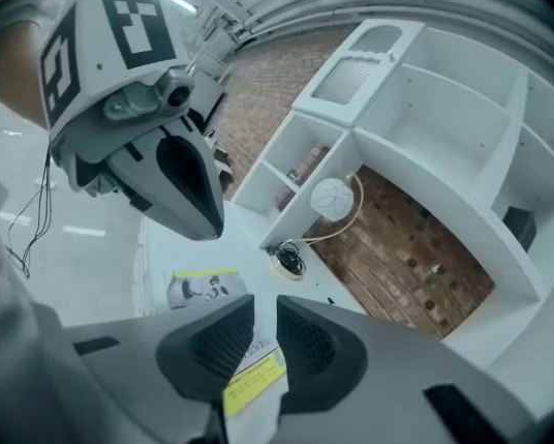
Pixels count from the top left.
Operator: is the camera less than 28 cm away from the surface at (x=231, y=268)
(yes/no)
Robot: no
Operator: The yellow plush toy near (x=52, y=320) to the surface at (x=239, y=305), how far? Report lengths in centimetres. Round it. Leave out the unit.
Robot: can't see any yellow plush toy
Operator: Give the pixel coordinates of a book.
Robot: (x=205, y=287)
Operator: Quick one: depth of the surface at (x=369, y=267)? Report lengths in centimetres. Round it. Leave out the unit.
Robot: 59
